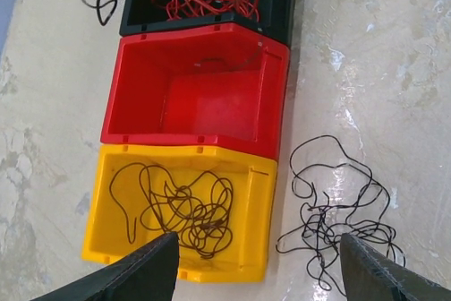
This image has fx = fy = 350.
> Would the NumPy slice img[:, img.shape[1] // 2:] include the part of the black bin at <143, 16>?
no
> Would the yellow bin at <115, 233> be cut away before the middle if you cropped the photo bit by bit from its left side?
yes
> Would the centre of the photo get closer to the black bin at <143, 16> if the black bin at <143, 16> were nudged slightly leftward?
no
